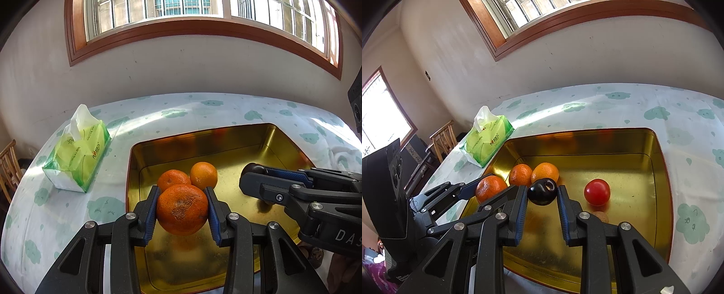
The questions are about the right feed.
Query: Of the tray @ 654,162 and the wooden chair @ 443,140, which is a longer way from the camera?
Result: the wooden chair
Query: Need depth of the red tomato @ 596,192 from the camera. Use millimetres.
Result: approx. 138 mm
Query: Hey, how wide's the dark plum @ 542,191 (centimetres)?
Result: approx. 2.3 cm
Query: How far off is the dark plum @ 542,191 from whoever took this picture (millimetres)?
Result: approx. 111 mm
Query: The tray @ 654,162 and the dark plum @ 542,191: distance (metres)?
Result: approx. 0.144 m
